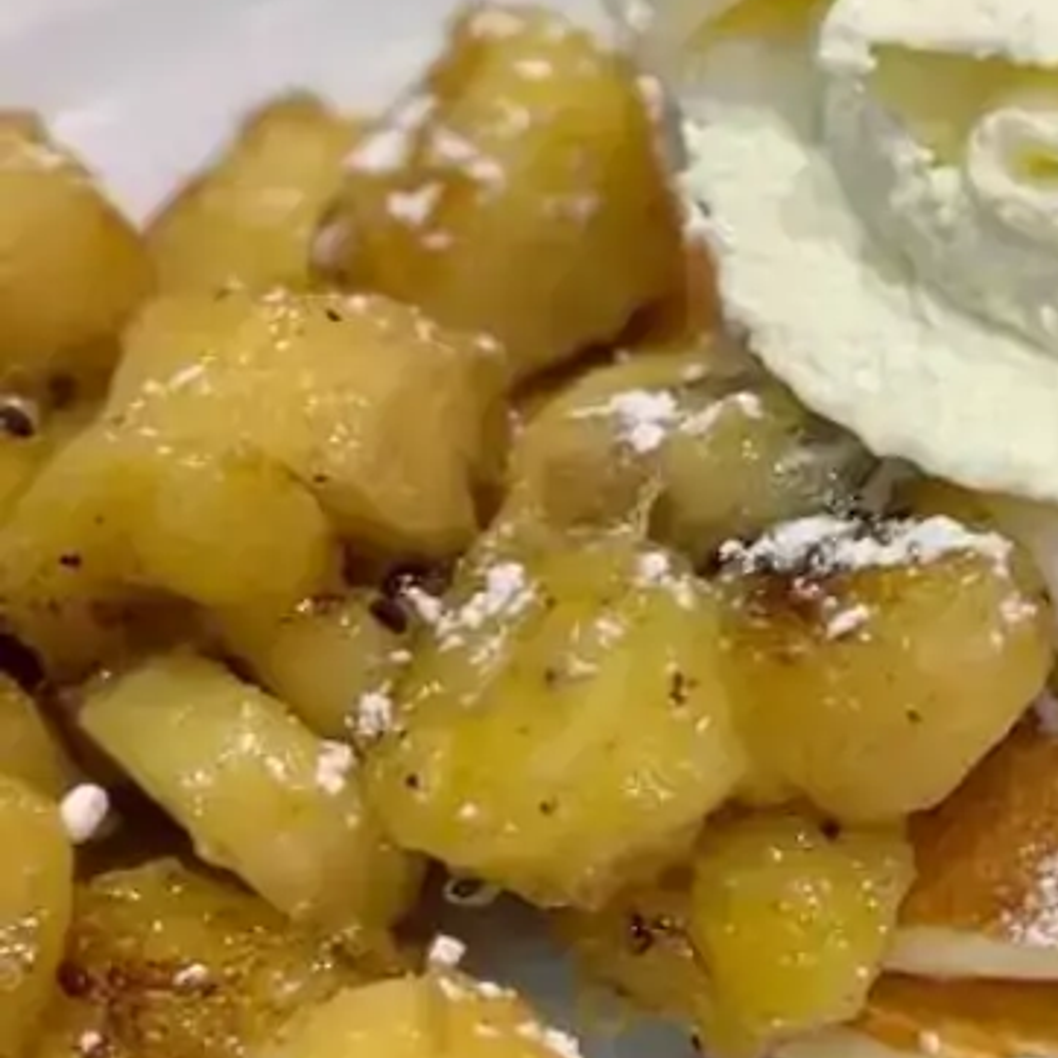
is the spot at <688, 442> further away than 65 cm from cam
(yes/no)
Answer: no
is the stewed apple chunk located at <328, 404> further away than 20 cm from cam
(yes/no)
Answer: yes
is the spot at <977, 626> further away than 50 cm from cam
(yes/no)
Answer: no
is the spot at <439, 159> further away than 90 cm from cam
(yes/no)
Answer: no
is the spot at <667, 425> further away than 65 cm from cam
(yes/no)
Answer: no
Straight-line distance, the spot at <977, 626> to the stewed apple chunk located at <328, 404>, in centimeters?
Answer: 5.2
